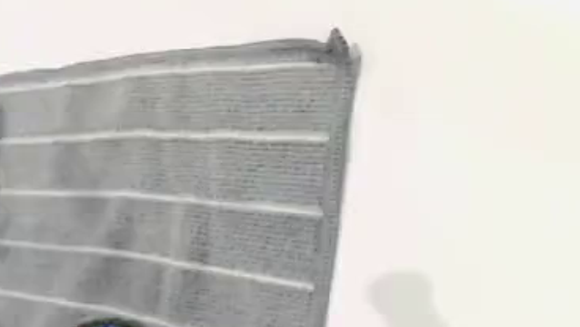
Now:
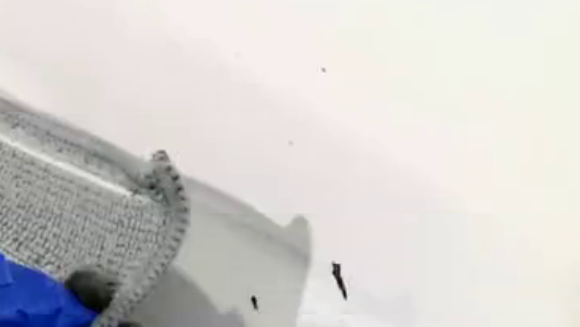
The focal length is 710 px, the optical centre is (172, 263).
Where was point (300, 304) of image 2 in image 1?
out of view
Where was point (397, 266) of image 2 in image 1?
out of view
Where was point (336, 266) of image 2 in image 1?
out of view
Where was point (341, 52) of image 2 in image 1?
out of view
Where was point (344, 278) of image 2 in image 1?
out of view
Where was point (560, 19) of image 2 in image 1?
out of view
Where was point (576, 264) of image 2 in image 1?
out of view
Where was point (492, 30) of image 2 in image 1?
out of view
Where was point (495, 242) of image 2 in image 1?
out of view
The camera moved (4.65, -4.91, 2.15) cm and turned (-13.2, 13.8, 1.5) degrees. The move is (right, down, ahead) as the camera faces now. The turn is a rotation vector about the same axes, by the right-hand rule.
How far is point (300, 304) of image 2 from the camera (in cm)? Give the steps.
Same point in image 1: out of view, so can't triangulate
Estimated depth ≈ 16.7 cm
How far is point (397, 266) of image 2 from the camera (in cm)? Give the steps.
Same point in image 1: out of view, so can't triangulate
Estimated depth ≈ 15.3 cm
